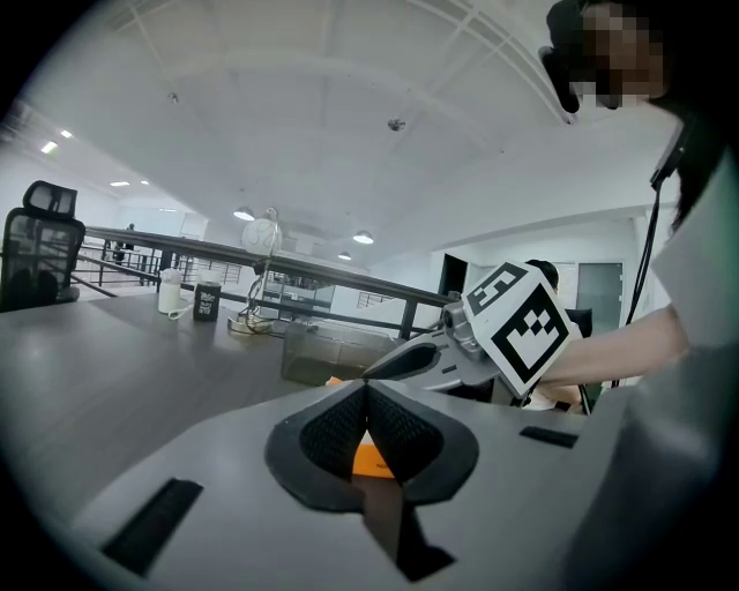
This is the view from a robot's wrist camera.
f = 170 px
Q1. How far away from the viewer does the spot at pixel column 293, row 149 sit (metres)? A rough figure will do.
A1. 2.66 m

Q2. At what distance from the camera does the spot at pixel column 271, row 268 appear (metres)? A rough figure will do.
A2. 0.71 m

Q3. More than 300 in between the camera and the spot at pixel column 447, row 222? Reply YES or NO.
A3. NO

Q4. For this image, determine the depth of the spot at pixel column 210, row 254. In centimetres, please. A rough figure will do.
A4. 62 cm

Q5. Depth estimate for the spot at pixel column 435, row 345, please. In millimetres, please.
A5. 168 mm

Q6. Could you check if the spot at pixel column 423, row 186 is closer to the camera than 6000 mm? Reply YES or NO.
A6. YES

